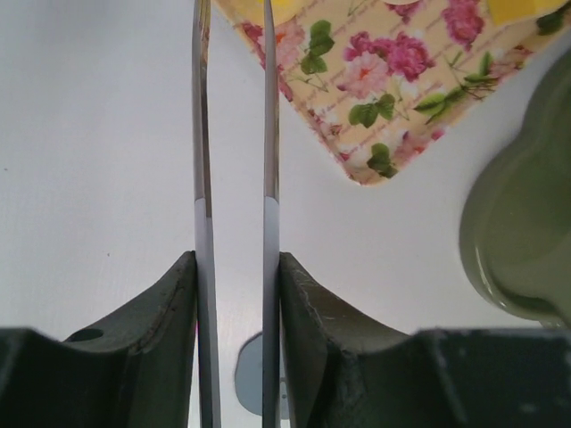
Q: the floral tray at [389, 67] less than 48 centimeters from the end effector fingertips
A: yes
